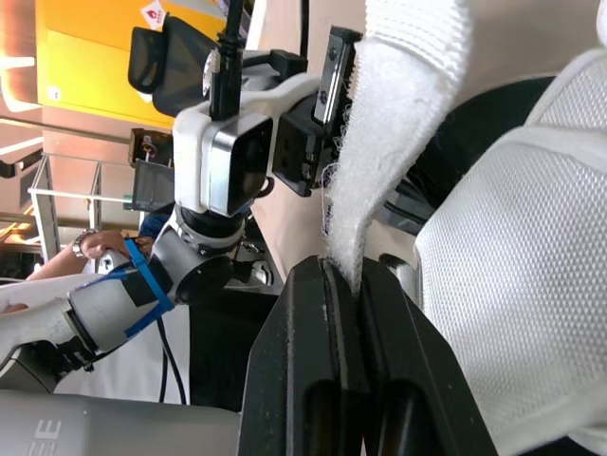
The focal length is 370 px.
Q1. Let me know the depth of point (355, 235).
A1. 7.5 cm

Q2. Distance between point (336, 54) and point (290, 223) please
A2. 22.7 cm

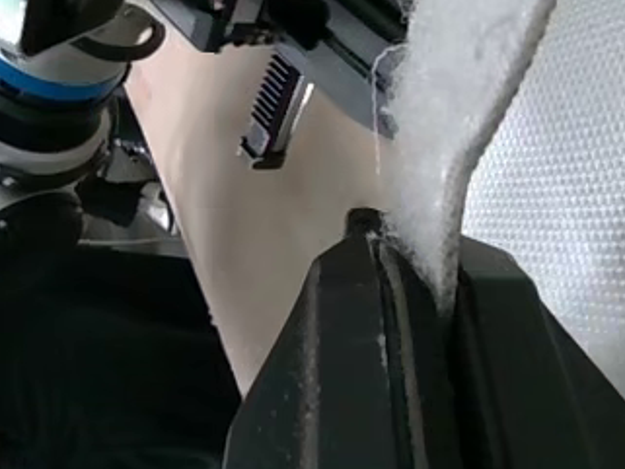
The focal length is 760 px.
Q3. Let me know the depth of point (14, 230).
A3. 32.0 cm

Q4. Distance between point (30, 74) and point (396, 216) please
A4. 22.6 cm

